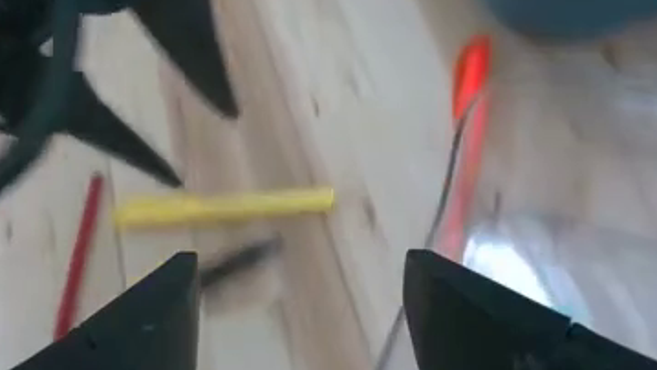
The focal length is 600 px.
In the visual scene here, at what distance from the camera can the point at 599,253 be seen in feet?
1.007

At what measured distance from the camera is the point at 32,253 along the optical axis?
1.159 ft

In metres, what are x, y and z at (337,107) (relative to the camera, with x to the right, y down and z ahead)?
(0.004, -0.047, 0.363)

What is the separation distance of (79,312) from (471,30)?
0.943 ft

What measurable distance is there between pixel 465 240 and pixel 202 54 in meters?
0.168

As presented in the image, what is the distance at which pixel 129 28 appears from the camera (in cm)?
41.7

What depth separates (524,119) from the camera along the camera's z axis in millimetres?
342

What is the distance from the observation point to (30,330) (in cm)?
33.3

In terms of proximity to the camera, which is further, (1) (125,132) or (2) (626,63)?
(2) (626,63)

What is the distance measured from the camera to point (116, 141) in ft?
0.693

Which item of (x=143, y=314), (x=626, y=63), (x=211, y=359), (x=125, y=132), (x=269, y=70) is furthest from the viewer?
(x=269, y=70)

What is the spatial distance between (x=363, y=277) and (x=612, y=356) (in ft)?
0.821

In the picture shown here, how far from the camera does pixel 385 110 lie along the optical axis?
1.172ft

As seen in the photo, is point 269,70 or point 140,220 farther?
point 269,70

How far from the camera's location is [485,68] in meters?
0.357

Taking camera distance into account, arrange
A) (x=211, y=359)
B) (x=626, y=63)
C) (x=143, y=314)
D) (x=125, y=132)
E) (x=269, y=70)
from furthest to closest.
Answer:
(x=269, y=70)
(x=626, y=63)
(x=211, y=359)
(x=125, y=132)
(x=143, y=314)

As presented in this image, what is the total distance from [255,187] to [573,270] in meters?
0.171

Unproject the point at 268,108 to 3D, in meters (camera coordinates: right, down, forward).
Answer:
(-0.039, -0.048, 0.371)

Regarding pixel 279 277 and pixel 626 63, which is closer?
pixel 279 277

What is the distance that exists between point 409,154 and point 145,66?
7.59 inches

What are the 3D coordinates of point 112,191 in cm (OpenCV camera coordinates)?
(-13.7, 0.4, 36.3)

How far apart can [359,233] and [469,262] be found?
0.057 m

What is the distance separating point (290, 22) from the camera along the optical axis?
0.395 m
